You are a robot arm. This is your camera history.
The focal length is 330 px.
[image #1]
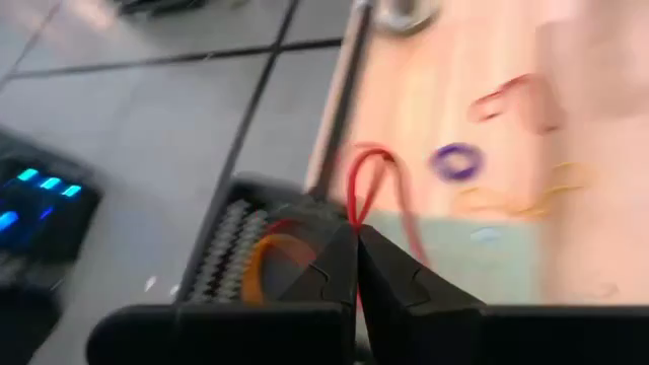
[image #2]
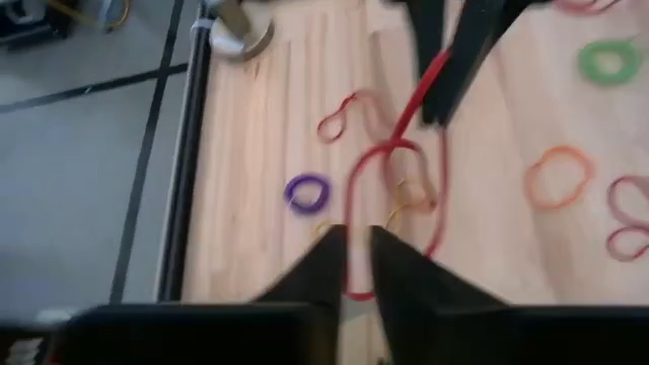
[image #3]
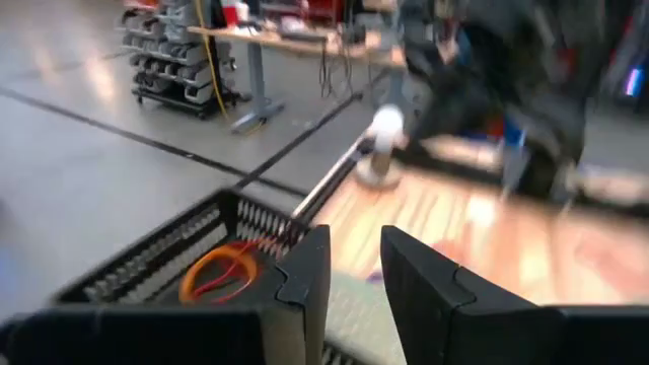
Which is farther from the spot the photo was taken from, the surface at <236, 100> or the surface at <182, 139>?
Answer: the surface at <236, 100>
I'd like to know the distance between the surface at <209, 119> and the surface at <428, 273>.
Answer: 3126 millimetres
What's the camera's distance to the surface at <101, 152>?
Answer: 2413 millimetres
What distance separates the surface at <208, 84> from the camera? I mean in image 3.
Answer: 2794 millimetres
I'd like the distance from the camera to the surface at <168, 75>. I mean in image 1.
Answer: 2369 millimetres
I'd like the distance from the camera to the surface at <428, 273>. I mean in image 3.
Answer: 71 millimetres
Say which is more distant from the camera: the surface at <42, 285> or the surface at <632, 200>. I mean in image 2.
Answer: the surface at <42, 285>
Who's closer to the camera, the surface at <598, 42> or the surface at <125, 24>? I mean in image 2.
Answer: the surface at <598, 42>
